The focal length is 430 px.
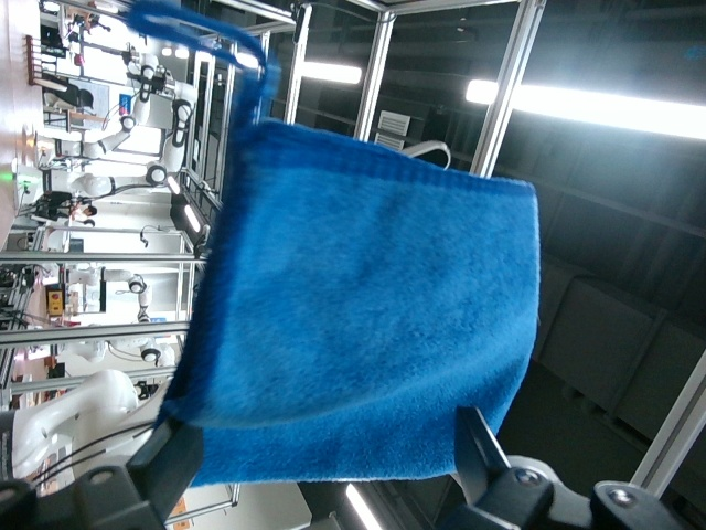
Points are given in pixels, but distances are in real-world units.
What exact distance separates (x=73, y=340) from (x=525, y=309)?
1.56 metres

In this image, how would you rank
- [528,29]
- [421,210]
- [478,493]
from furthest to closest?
[528,29]
[421,210]
[478,493]

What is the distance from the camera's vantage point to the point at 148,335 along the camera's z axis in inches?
56.91

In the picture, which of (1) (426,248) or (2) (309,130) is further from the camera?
(1) (426,248)

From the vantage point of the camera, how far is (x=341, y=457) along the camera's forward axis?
5.82 inches

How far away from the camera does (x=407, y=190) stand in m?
0.14

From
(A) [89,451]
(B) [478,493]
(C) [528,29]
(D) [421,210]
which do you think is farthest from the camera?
(C) [528,29]

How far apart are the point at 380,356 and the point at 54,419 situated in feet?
2.71

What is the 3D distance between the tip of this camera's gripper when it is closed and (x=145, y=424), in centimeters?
72.8

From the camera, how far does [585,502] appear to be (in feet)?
0.33

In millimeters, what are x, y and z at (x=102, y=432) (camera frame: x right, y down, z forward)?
(-445, 284, 742)

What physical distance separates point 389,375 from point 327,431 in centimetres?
2.9

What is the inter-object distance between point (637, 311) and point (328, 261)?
7.518 ft

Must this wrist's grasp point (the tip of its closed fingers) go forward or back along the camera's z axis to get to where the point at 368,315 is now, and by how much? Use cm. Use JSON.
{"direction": "back", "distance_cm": 2.3}

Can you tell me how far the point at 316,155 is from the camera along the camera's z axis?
0.13 metres

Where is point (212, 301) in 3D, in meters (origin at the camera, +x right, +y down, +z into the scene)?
(-0.042, 0.009, 0.123)

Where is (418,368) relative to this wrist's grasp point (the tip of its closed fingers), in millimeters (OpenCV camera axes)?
(32, -28, -17)

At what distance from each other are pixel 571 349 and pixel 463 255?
245.3cm

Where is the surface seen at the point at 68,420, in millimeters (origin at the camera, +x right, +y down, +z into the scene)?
(-510, 267, 752)

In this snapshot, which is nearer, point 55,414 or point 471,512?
point 471,512

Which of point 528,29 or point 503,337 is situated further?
point 528,29

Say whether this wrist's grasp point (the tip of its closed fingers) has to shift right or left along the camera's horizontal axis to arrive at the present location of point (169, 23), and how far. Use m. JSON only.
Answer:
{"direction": "left", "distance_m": 0.054}

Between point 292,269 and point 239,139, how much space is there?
0.04m

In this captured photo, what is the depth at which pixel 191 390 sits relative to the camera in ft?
0.41

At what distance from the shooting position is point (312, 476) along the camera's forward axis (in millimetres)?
147

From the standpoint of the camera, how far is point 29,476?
27.31 inches

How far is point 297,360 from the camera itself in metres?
0.13
